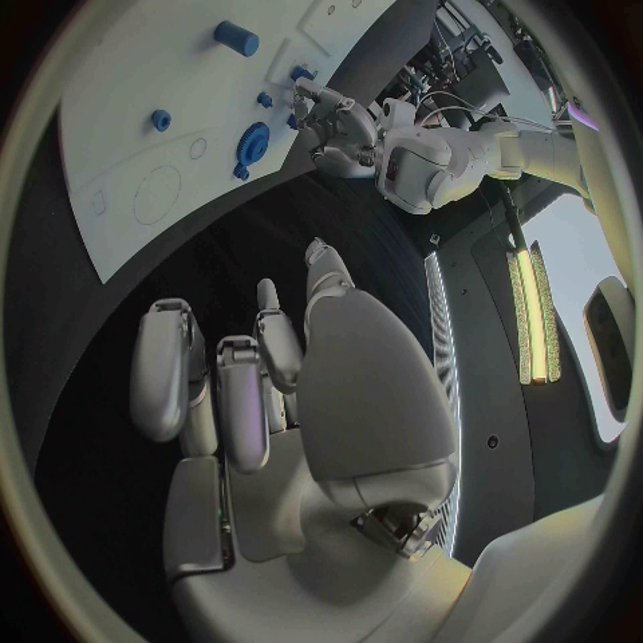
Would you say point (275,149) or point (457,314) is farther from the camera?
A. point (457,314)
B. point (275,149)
A. point (457,314)
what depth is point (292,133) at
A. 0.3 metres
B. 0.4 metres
A. 0.3 metres
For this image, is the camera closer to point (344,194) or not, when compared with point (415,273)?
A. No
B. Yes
B. Yes
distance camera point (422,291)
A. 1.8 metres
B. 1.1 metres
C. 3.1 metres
A. 1.8 metres
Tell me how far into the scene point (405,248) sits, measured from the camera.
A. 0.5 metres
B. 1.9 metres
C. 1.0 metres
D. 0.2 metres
B. 1.9 metres
